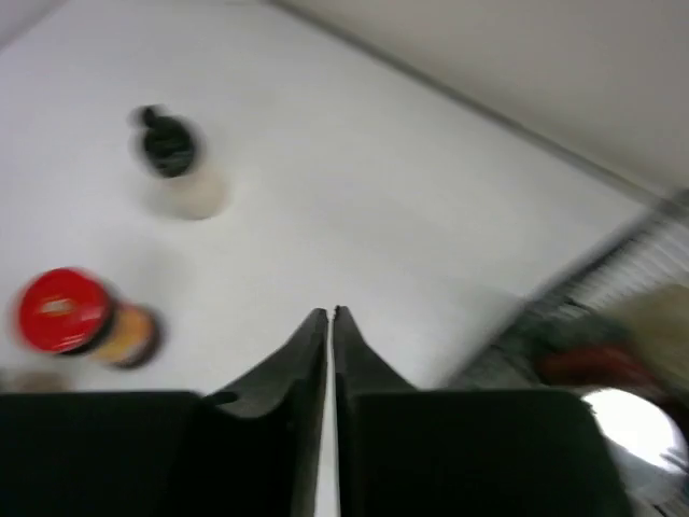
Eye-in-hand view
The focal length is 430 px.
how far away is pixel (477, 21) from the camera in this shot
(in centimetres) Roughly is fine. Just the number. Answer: 46
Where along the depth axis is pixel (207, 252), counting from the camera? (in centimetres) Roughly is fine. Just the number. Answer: 47
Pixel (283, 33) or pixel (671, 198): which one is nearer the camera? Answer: pixel (671, 198)
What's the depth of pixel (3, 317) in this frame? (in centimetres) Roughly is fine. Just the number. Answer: 45
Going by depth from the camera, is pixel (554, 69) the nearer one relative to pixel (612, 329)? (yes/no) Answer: no
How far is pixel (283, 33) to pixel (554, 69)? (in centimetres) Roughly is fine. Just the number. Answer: 36
